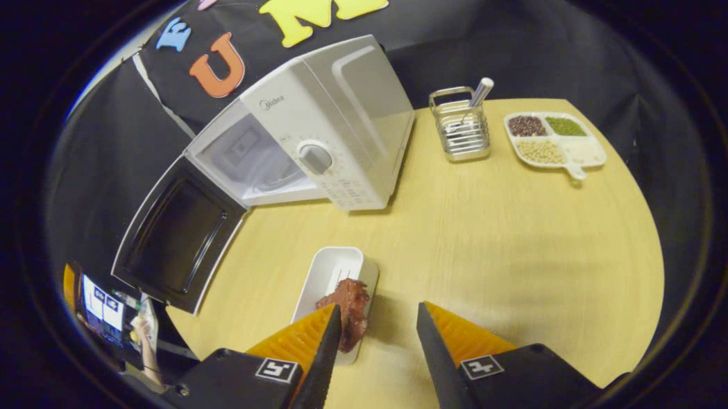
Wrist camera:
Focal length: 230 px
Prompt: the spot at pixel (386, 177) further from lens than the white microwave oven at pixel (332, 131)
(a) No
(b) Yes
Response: b

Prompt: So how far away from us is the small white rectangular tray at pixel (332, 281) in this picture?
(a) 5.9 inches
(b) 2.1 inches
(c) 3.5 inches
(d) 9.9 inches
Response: d

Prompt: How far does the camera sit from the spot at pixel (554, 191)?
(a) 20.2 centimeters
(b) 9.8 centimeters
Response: a

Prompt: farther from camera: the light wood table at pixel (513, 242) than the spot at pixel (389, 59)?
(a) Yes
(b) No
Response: b

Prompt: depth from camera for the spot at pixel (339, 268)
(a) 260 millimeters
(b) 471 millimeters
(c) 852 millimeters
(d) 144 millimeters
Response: a

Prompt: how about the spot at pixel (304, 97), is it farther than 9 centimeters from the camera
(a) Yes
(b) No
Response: a

